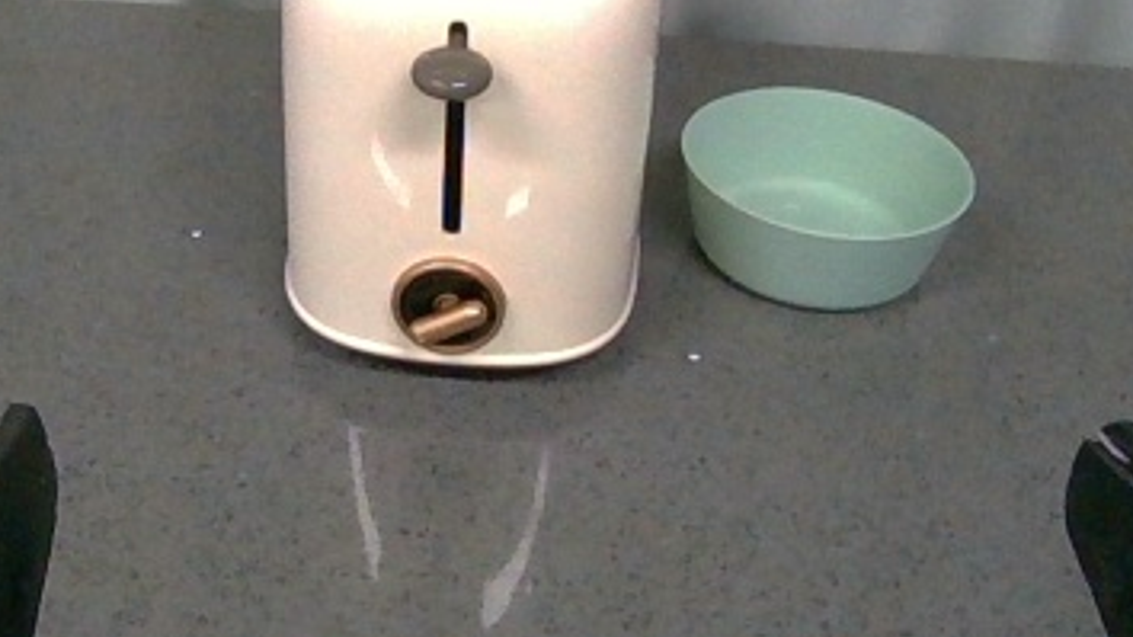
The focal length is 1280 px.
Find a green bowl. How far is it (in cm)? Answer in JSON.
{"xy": [827, 196], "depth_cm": 58.7}
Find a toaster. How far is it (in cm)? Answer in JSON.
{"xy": [468, 129], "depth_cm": 40.8}
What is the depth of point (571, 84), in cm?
40.3
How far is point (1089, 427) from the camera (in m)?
0.464
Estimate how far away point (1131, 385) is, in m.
0.487
